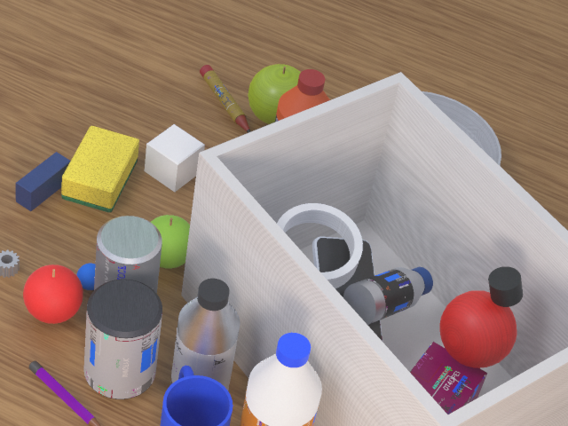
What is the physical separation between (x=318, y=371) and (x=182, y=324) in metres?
0.14

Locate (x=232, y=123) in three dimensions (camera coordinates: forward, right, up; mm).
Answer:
(1728, -63, 110)

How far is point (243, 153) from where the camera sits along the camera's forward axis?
1.40 meters

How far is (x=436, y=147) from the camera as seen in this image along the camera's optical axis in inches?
57.94

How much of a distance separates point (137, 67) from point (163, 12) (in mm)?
117

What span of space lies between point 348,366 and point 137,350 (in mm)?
220

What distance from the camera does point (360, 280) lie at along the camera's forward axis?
4.699 feet

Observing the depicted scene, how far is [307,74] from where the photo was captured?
5.188ft

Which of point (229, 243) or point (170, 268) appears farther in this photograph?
point (170, 268)

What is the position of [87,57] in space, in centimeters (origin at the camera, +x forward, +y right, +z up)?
(177.6, -25.0, 19.8)

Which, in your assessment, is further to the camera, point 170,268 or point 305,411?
point 170,268

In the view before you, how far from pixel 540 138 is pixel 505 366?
390mm

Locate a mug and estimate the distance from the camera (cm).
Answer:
[196,402], 135.6 cm

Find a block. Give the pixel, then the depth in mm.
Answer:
(41, 182), 1572 mm

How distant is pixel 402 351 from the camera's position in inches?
59.60

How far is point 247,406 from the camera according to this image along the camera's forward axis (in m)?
1.30

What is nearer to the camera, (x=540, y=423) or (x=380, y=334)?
(x=540, y=423)

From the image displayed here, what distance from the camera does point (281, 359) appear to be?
1.25m

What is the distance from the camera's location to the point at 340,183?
5.085 ft
